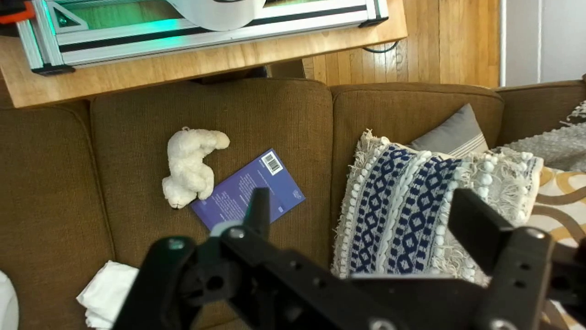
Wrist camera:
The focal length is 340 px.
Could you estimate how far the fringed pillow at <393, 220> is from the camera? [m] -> 0.698 m
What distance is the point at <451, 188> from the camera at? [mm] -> 618 mm
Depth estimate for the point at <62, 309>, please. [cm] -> 73.3 cm
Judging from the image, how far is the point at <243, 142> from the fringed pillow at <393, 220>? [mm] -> 374 mm
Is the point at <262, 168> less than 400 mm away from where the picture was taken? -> No
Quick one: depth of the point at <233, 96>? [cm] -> 76.0 cm
